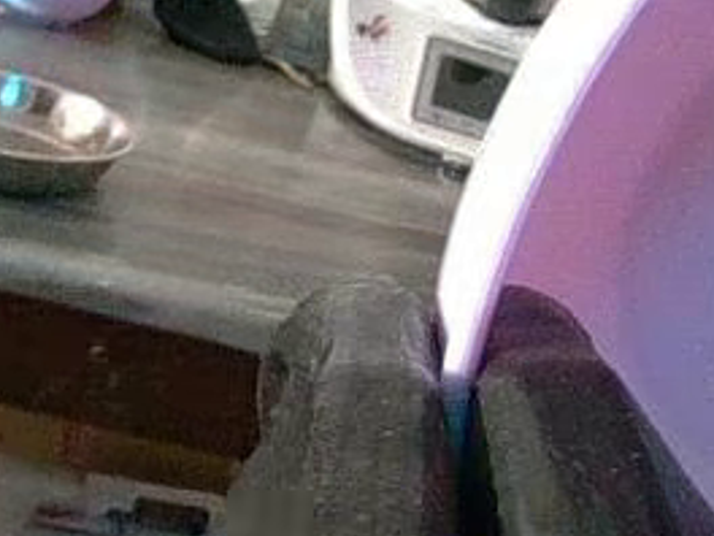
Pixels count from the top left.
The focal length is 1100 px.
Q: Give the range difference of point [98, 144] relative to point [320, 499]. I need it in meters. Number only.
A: 0.537
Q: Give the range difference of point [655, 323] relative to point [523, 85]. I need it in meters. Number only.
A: 0.043
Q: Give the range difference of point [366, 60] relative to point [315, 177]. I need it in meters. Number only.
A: 0.121
